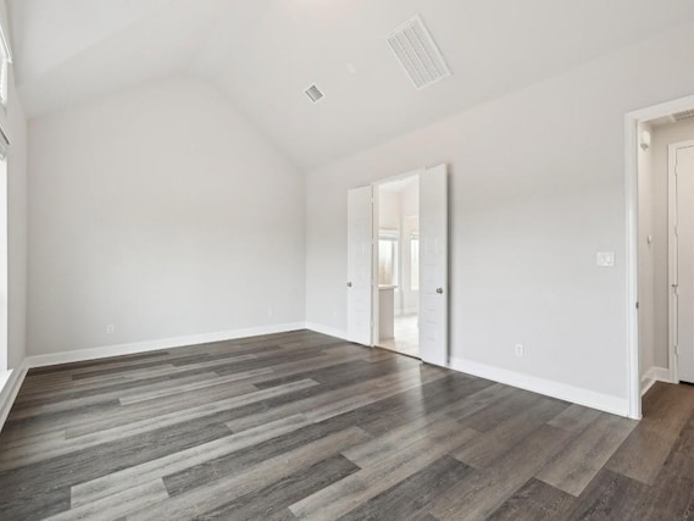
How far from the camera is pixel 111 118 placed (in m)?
4.54

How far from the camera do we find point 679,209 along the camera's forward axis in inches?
146

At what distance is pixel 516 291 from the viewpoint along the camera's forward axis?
3.57 m

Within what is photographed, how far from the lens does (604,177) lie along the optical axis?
9.90 feet

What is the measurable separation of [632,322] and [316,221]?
4.57 meters

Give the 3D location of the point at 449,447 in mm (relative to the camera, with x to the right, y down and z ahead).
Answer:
(684, 1252, 2378)

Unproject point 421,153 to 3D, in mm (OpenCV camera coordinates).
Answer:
(931, -1353, 4457)

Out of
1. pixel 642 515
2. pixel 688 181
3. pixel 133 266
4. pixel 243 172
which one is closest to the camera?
pixel 642 515

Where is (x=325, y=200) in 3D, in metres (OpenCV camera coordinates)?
(-0.39, -1.04, 6.09)

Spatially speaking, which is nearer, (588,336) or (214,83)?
(588,336)

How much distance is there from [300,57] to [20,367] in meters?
4.68

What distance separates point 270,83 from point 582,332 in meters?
4.75

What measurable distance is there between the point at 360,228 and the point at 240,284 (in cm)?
215

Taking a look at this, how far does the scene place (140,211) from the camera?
15.6 ft

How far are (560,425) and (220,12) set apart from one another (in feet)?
16.6

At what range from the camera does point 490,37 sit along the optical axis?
3.18 metres

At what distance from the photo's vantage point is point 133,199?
4.70 metres

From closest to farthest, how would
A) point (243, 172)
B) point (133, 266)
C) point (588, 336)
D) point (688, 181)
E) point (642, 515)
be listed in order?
point (642, 515), point (588, 336), point (688, 181), point (133, 266), point (243, 172)

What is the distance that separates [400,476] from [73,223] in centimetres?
467

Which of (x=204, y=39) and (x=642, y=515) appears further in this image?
(x=204, y=39)

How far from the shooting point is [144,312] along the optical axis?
15.6ft

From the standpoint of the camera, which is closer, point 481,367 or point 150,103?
point 481,367

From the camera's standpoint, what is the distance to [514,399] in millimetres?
3220
